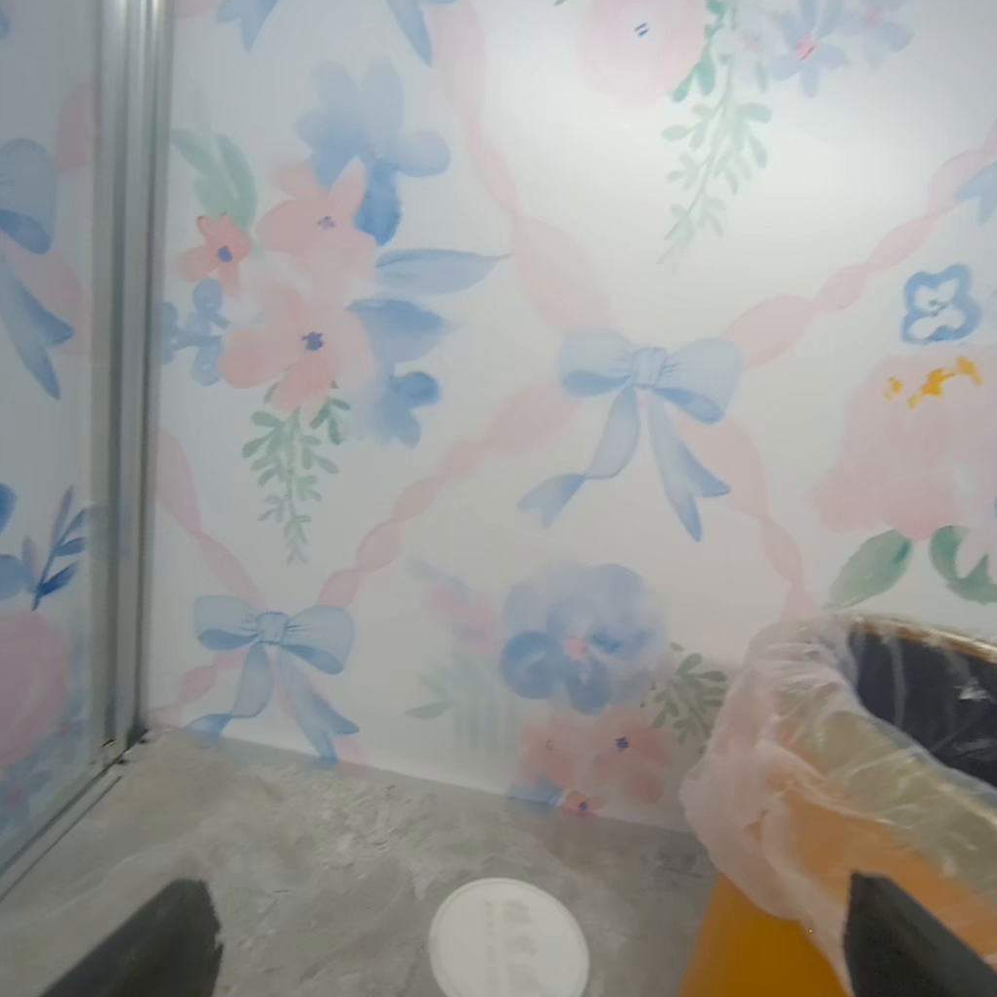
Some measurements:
Teleop check — nudging the hand 100 mm forward, would it still be short of the tall jar? Return JSON. Answer: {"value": false}
Looking at the wrist camera feed, what's the up/down separation between the tall jar and the gripper's pointing line in millimeters? Return JSON. Count down as positive. Answer: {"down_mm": 155}
In image terms, is the tall jar left of the end effector? Return JSON. Answer: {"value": true}
